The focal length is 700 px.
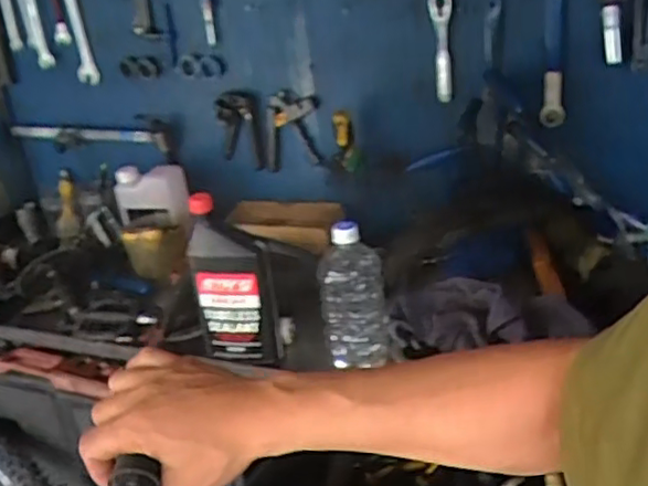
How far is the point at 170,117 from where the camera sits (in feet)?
4.238

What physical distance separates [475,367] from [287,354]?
621 mm

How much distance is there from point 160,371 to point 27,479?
2.741 feet

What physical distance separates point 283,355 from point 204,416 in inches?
22.78

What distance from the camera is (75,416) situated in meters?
1.197

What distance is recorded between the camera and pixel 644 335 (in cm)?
32.6

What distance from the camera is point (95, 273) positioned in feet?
3.944

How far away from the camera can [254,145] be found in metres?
1.285

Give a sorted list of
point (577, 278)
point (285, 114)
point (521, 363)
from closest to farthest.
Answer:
point (521, 363), point (577, 278), point (285, 114)

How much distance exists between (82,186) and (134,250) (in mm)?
251

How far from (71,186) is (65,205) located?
0.168 ft

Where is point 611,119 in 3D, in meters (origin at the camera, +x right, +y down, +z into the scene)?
(0.428, -0.183, 1.031)

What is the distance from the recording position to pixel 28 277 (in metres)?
1.164

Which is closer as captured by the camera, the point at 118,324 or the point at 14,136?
the point at 118,324

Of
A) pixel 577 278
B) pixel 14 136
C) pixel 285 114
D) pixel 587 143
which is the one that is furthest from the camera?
pixel 14 136

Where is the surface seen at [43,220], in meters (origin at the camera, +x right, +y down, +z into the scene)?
(-0.595, -0.048, 1.487)

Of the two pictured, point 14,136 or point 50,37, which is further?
point 14,136

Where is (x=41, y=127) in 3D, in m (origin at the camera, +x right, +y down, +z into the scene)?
(-0.585, -0.239, 1.450)

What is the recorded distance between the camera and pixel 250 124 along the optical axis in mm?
1263

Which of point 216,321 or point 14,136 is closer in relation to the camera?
point 216,321

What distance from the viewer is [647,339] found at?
0.320 meters

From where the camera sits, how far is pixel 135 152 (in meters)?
1.358

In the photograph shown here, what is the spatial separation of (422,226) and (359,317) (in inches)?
7.14
